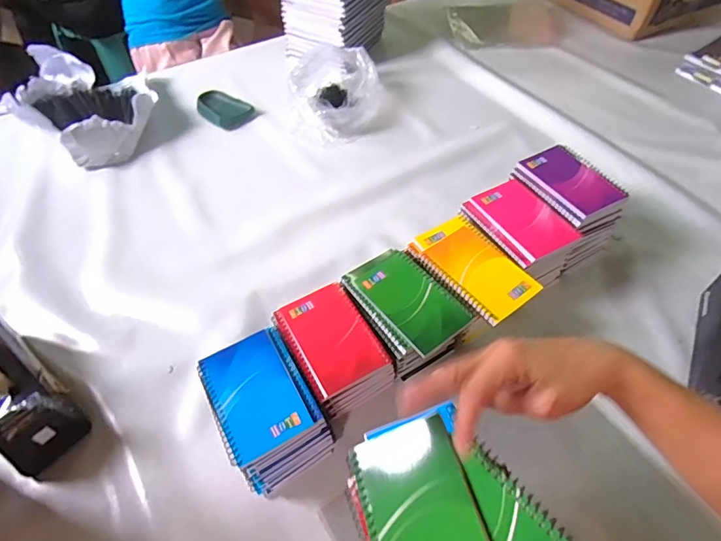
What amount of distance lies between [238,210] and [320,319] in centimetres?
30.7

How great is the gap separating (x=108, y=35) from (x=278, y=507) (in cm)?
174.4

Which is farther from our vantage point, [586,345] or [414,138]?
[414,138]

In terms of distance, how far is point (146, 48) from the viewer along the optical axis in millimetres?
1111

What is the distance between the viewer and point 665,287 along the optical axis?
0.641m

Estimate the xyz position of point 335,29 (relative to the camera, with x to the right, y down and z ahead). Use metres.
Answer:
(-0.051, -0.487, 0.926)

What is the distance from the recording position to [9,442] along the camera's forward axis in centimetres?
45.8

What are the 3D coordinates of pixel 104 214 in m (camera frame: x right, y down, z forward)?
(-0.415, -0.090, 0.742)

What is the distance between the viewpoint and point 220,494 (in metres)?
0.483

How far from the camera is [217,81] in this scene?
3.287ft

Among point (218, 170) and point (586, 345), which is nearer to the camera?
point (586, 345)

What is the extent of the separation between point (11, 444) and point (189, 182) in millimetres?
468

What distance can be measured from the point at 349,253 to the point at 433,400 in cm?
38.8

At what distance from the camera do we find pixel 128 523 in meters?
0.466

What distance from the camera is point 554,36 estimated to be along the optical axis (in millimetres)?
1035

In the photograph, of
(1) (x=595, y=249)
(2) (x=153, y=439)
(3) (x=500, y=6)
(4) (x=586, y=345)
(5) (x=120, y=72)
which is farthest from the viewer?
(5) (x=120, y=72)

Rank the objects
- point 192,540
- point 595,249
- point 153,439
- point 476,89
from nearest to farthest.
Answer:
point 192,540 → point 153,439 → point 595,249 → point 476,89

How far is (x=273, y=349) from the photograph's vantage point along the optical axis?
0.508 metres

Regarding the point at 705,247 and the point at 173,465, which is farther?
the point at 705,247

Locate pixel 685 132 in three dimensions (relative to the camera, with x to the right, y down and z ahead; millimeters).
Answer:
(586, -248, 827)

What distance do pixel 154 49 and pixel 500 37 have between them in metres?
0.861

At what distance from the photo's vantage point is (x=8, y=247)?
701 mm

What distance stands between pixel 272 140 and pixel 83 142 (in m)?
0.315
